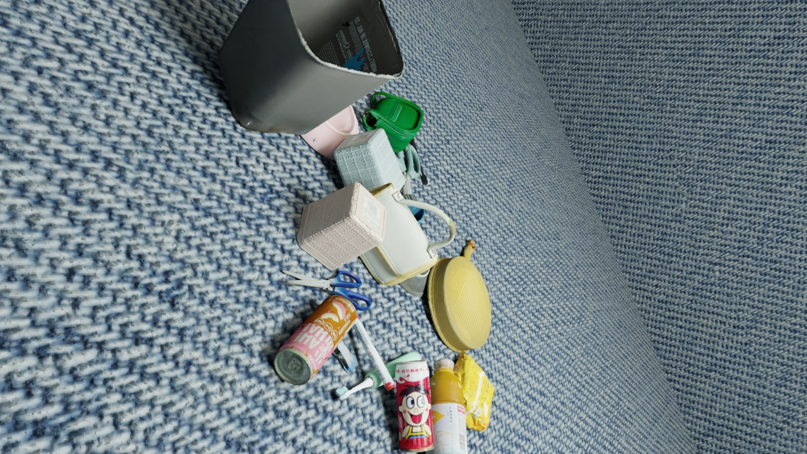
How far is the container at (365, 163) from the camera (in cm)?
103.6
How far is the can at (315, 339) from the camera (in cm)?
80.0
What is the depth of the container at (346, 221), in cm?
91.0
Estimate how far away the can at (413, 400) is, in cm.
89.9
